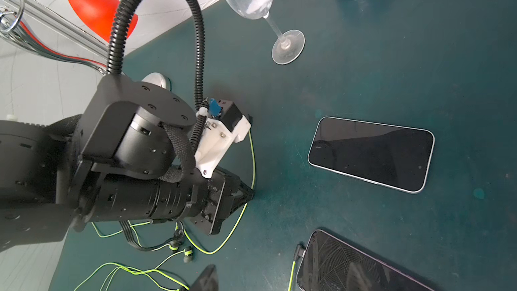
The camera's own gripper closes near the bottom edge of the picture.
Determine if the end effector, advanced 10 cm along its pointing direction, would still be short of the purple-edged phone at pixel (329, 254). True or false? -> True.
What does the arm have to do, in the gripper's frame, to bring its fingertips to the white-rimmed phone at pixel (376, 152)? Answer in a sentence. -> Measured from the fingertips in the gripper's frame, the white-rimmed phone at pixel (376, 152) lies 12.2 cm right, 4.1 cm down and 19.2 cm forward.
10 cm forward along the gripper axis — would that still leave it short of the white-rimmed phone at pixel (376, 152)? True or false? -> True.
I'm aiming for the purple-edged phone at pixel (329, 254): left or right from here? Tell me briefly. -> right
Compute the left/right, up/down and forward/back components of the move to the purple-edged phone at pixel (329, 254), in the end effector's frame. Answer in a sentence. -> The gripper should go 6.2 cm right, 14.0 cm down and 13.1 cm forward.
